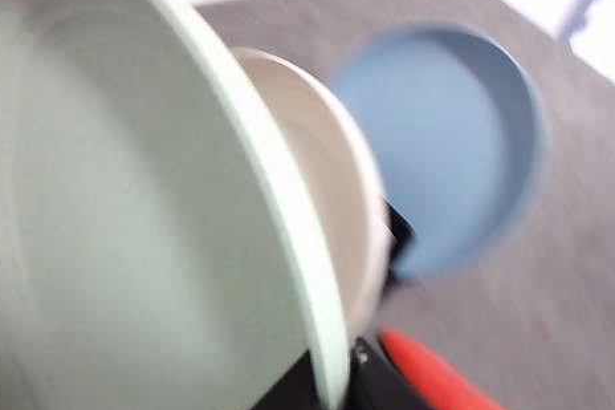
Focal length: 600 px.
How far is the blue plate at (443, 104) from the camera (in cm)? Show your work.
Real span ≈ 18.6 cm
Opposite edges: (411, 26), (487, 247)
Span in pixels = √((487 − 411)² + (247 − 26)²) = 234 px
Depth = focal length × real span ÷ span in pixels = 600 × 18.6 ÷ 234 = 47.7 cm
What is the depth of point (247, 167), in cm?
13.5
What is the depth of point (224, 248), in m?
0.152
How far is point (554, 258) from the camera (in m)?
0.601
